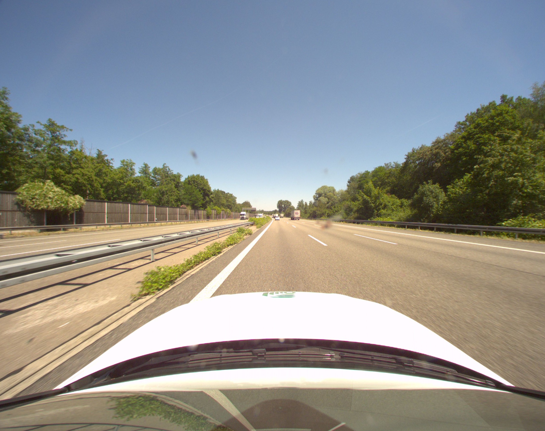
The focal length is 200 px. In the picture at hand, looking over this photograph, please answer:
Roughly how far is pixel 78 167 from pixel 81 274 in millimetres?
32086

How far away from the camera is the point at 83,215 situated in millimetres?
25802

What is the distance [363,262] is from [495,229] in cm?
1243

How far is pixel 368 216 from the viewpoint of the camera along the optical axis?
38.2 metres

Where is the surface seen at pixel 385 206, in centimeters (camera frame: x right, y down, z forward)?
(1992, -131, 3715)

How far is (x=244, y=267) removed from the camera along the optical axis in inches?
245

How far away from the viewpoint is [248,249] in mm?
9552

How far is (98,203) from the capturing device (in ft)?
90.9

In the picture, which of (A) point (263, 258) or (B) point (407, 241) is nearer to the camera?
(A) point (263, 258)

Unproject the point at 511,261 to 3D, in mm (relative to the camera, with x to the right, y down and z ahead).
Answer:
(7406, 1466, 6429)

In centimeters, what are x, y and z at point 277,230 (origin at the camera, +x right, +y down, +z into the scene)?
(9, 175, 2209)

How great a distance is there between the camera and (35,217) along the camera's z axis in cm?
1985

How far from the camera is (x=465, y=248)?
29.0 ft

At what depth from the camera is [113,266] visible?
20.4 feet

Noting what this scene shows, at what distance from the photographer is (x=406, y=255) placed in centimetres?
765

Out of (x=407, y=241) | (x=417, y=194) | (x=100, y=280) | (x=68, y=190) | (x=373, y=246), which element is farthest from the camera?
(x=68, y=190)

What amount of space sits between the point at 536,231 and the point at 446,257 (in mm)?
8491

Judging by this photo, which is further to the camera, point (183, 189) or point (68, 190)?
point (183, 189)

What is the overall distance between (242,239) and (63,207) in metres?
21.4

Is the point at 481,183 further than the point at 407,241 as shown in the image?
Yes

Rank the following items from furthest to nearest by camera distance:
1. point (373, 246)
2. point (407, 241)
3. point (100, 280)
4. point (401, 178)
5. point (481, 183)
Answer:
point (401, 178)
point (481, 183)
point (407, 241)
point (373, 246)
point (100, 280)

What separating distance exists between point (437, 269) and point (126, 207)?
3871 centimetres

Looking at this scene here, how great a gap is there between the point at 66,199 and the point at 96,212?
657 cm
